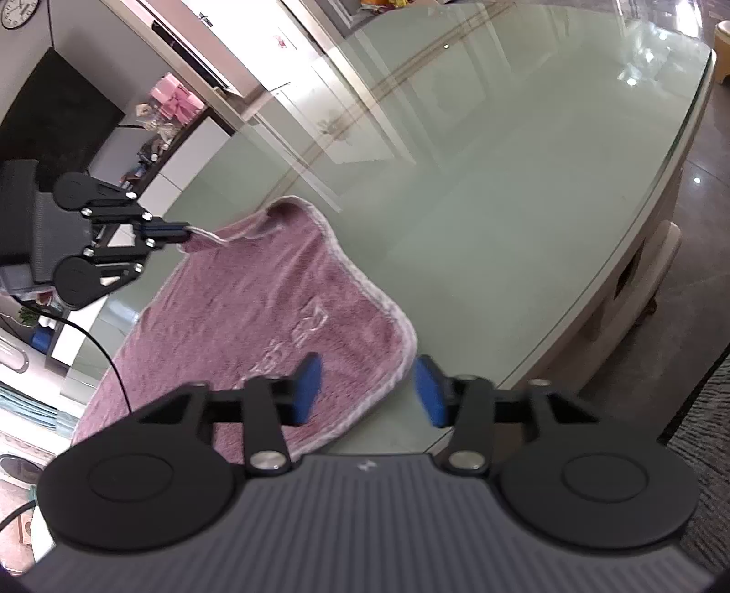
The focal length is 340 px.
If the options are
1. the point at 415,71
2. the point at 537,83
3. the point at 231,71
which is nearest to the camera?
the point at 537,83

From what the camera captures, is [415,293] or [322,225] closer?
[415,293]

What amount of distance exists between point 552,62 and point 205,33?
2.94 m

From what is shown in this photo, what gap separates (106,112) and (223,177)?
1.55m

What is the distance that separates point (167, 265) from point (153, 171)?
1.35 metres

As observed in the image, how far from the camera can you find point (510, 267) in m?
0.18

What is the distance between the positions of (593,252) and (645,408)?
0.57 metres

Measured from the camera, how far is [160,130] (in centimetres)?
144.2

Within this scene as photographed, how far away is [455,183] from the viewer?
0.23 m

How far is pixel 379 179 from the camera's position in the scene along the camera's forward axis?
0.28 metres

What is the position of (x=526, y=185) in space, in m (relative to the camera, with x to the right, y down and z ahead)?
(0.106, -0.069, 0.204)

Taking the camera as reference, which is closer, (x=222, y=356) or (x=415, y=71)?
(x=222, y=356)

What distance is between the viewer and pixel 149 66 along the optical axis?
49.19 inches

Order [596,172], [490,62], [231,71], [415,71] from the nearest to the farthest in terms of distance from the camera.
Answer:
[596,172]
[490,62]
[415,71]
[231,71]

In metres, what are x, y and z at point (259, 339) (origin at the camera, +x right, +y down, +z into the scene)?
(-0.086, 0.040, 0.257)

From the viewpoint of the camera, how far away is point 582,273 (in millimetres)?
160

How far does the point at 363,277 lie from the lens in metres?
0.23

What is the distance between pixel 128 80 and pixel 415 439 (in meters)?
2.09

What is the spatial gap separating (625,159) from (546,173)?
6.2 cm

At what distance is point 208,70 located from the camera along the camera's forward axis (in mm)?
2325

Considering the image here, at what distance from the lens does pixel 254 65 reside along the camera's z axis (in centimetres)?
229.0

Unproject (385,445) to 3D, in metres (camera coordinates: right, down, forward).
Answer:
(0.009, 0.086, 0.173)
